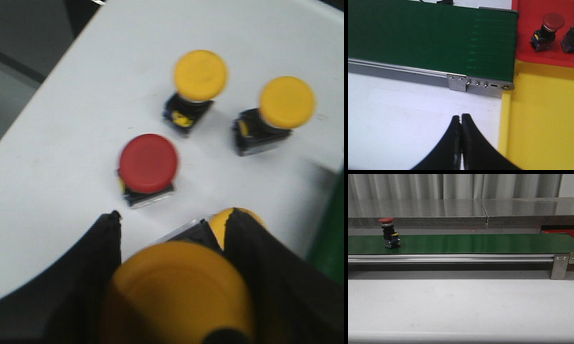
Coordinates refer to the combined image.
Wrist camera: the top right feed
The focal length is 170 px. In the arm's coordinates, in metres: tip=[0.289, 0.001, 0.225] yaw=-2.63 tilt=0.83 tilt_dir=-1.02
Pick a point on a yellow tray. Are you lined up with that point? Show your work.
Yellow tray: at (539, 120)
Going straight down, the gripper lands at: (468, 154)
Offset right in the picture: about 0.128 m
Offset up in the picture: about 0.054 m
Picture right, in the arm's axes = (cos(yaw), sin(yaw)) = (cos(-2.63), sin(-2.63)) = (-0.872, -0.490)
Picture up, in the arm's axes = (-sin(yaw), cos(yaw)) = (0.490, -0.872)
Move = offset right * picture right + offset up * picture up = 0.128 * (-0.872, -0.490) + 0.054 * (0.490, -0.872) = (-0.085, -0.110) m
Target = tip + move = (0.289, 0.001) + (-0.085, -0.110) = (0.204, -0.109) m
Distance to move = sqrt((-0.085)^2 + (-0.110)^2) = 0.139 m
Lined up (within 0.02 m)? 0.139 >= 0.02, so no
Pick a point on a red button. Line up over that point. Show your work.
Red button: at (547, 30)
Going straight down, the gripper lands at: (468, 154)
Offset right in the picture: about 0.150 m
Offset up in the picture: about 0.200 m
Picture right, in the arm's axes = (cos(yaw), sin(yaw)) = (cos(-2.63), sin(-2.63)) = (-0.872, -0.490)
Picture up, in the arm's axes = (-sin(yaw), cos(yaw)) = (0.490, -0.872)
Move = offset right * picture right + offset up * picture up = 0.150 * (-0.872, -0.490) + 0.200 * (0.490, -0.872) = (-0.033, -0.248) m
Target = tip + move = (0.289, 0.001) + (-0.033, -0.248) = (0.256, -0.247) m
Distance to move = sqrt((-0.033)^2 + (-0.248)^2) = 0.250 m
Lined up before moving (within 0.02 m)? 0.250 >= 0.02, so no
